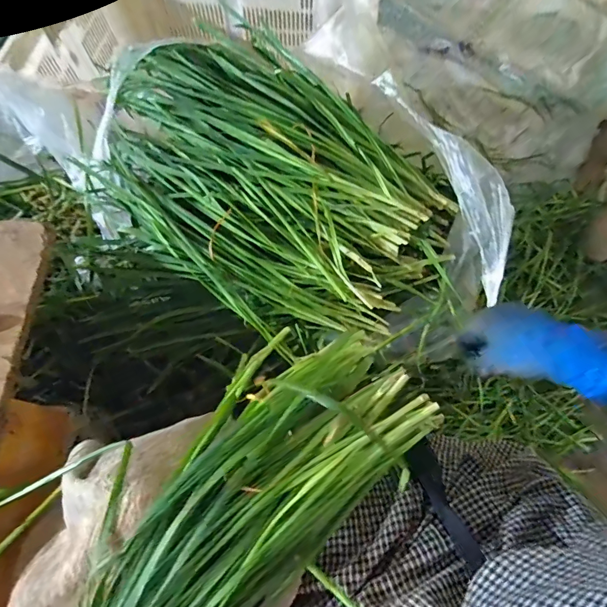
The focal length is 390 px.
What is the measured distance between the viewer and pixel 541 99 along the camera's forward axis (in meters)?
1.16

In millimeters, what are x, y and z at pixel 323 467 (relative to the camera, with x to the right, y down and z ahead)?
(16, 135, 316)

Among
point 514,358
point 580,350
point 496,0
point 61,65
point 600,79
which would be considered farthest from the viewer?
point 496,0

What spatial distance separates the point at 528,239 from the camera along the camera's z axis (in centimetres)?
92.8

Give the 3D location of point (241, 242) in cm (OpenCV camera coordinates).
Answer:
(-8.2, -8.1, 51.3)

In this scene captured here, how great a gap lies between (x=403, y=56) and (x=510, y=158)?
0.48 meters

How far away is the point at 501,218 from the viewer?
0.55 m

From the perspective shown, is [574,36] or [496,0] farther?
[496,0]

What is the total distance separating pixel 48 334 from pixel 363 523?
542mm

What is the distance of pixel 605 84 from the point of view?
3.723 feet

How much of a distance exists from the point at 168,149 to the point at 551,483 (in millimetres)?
601

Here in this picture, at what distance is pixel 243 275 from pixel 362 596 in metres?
0.36

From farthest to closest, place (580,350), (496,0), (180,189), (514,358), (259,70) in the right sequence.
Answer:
(496,0), (259,70), (180,189), (514,358), (580,350)

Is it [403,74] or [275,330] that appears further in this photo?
[403,74]

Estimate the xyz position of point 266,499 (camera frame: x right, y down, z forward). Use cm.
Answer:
(-2.9, 15.3, 30.1)

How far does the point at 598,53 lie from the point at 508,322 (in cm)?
128.8

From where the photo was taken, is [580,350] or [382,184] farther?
[382,184]

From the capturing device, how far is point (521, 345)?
376 millimetres

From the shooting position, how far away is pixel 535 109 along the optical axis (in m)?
1.15

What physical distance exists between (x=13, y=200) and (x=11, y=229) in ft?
0.99

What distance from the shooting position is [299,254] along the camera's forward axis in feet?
1.71

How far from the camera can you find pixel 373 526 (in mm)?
337

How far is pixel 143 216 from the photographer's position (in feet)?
1.69
